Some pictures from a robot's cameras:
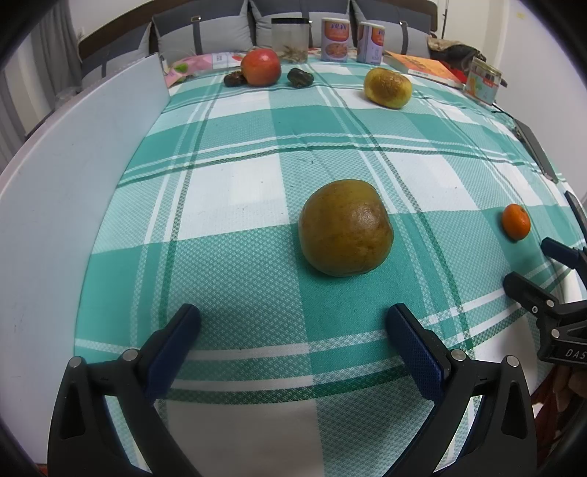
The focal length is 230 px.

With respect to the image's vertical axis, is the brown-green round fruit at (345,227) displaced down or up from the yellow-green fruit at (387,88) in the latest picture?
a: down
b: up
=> a
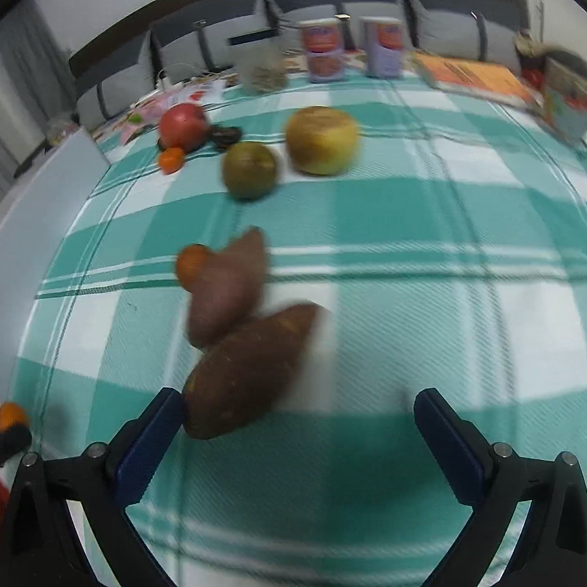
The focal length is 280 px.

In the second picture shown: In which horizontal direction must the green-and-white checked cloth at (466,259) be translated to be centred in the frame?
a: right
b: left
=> b
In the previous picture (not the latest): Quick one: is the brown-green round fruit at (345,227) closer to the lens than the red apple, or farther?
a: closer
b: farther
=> a
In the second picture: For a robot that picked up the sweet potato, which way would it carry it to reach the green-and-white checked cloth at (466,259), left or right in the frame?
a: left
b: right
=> b
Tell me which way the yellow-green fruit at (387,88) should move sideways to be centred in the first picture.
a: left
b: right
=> a
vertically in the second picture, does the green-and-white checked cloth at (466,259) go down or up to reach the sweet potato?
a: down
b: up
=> a
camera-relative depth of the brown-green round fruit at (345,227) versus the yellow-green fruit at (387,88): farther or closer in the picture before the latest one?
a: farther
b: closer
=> b
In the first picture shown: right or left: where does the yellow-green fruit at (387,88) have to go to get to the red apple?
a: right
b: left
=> b
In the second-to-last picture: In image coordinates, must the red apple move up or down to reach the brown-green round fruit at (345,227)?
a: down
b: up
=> a
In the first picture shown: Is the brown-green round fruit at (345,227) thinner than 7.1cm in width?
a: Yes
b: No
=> a
